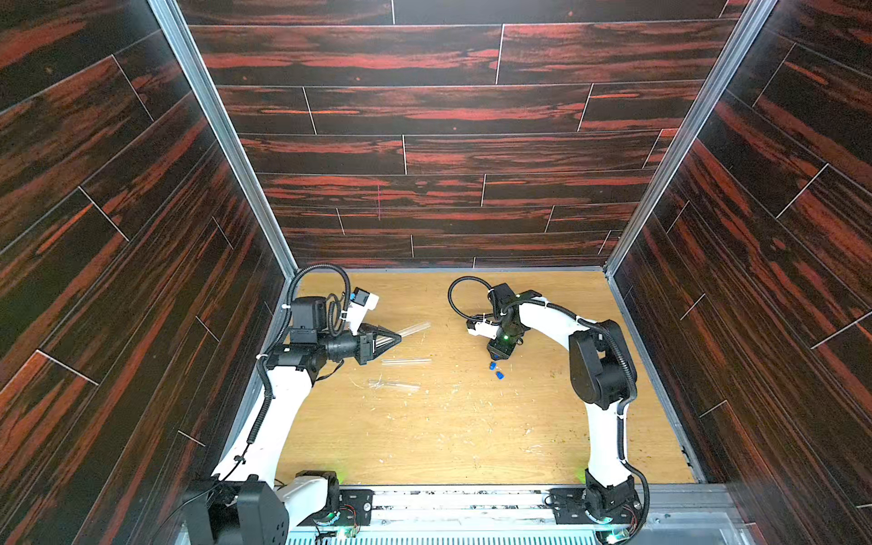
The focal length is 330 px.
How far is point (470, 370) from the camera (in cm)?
97.2
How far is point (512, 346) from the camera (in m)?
0.895
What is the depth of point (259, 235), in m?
1.088
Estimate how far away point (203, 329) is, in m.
0.807
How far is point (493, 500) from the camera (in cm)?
77.9
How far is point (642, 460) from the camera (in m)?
0.818
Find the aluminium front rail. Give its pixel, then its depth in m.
(420, 515), 0.751 m
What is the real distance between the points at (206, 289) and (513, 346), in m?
0.783
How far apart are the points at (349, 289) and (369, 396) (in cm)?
39.6
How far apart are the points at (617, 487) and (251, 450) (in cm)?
64.6
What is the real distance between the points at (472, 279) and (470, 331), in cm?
15.3
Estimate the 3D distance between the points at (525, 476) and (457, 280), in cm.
50.8
